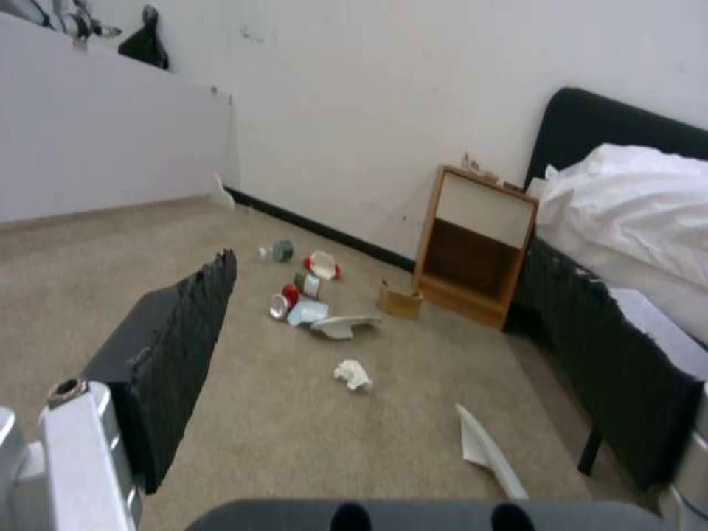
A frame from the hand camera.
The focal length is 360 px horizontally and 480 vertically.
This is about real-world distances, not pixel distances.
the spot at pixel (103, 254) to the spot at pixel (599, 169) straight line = 1.535 metres
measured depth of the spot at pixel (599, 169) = 1.141 metres
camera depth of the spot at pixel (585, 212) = 1.036 metres
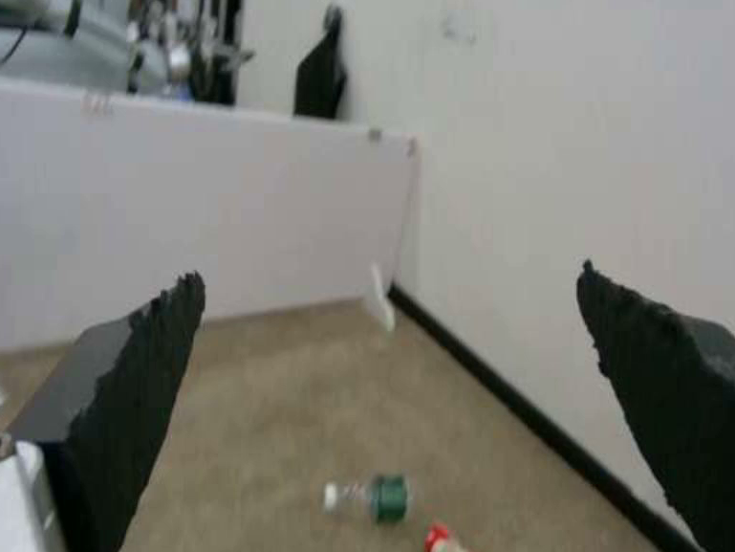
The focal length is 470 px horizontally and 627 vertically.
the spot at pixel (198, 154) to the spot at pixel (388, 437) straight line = 0.640 metres
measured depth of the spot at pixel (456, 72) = 1.334 metres
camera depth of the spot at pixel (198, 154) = 1.033 metres
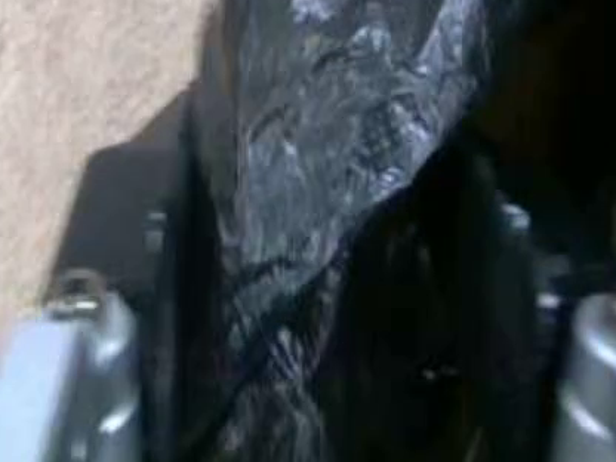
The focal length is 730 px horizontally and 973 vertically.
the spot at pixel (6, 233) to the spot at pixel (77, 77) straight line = 0.073 metres
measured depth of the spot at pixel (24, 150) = 0.371 metres
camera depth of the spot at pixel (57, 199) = 0.371 metres
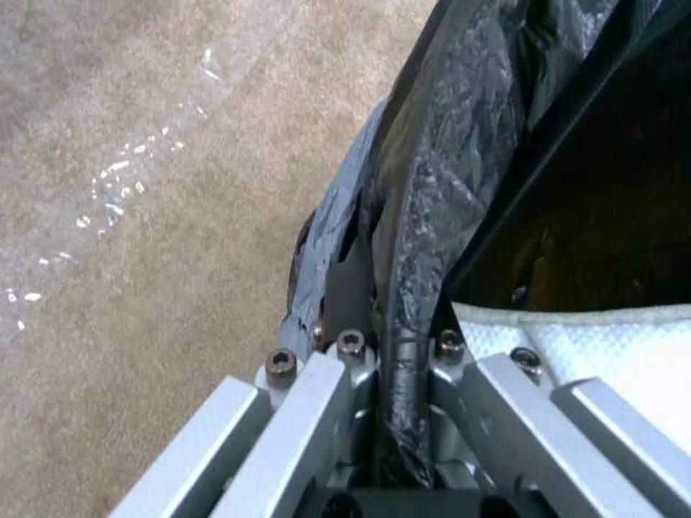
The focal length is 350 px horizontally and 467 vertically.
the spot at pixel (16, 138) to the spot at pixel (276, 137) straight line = 0.261 metres
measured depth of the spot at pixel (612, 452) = 0.068 metres
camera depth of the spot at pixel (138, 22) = 0.428 metres
